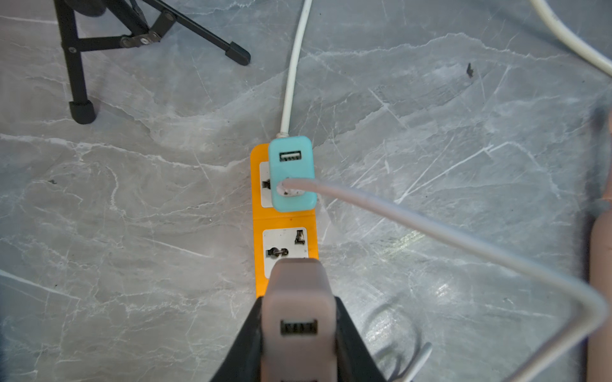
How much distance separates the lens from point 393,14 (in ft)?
0.683

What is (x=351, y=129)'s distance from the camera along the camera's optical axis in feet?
0.655

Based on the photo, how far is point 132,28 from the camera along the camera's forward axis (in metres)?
0.188

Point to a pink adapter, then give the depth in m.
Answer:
(296,291), 0.074 m

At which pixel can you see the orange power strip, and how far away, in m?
(285, 220), 0.164 m

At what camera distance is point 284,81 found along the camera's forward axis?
208mm

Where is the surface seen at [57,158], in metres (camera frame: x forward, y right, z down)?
(0.214, -0.242, -0.026)

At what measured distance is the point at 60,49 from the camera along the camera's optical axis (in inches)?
8.89

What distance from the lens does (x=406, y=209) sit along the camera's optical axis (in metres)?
0.189

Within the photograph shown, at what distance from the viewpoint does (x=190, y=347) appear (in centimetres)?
18.9

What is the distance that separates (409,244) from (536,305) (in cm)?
10.9

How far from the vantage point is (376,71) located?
0.204 metres

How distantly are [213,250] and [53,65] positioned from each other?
0.251 metres

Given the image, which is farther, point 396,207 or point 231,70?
point 231,70

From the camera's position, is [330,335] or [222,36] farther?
[222,36]

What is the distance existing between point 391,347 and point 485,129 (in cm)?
19.7

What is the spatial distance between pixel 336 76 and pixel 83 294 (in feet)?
1.000

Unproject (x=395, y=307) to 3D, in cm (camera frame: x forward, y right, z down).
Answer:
(18.3, 8.2, 9.7)

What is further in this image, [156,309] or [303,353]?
[156,309]
